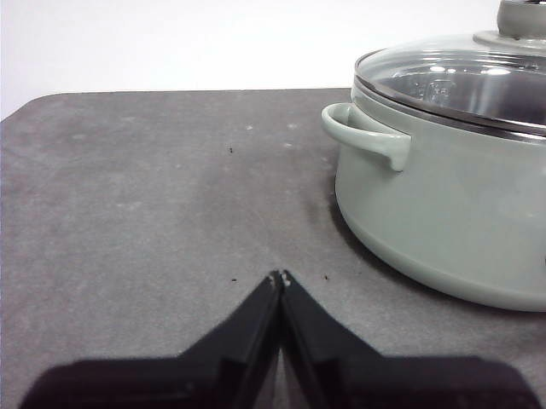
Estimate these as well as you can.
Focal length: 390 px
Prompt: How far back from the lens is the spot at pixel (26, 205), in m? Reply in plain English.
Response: The spot at pixel (26, 205) is at a depth of 0.388 meters.

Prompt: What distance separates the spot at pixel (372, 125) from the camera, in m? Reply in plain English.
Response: Relative to the camera, the spot at pixel (372, 125) sits at a depth of 0.261 meters.

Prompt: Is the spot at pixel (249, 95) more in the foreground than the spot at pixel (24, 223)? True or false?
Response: False.

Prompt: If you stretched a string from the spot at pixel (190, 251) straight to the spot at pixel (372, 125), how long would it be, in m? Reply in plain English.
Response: The straight-line distance between the spot at pixel (190, 251) and the spot at pixel (372, 125) is 0.180 meters.

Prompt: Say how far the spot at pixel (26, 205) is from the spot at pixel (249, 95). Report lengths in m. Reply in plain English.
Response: The vector from the spot at pixel (26, 205) to the spot at pixel (249, 95) has a length of 0.435 meters.

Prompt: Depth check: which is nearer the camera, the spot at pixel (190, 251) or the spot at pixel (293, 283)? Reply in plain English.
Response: Looking at the spot at pixel (190, 251) and the spot at pixel (293, 283), what sits nearer the lens is the spot at pixel (293, 283).

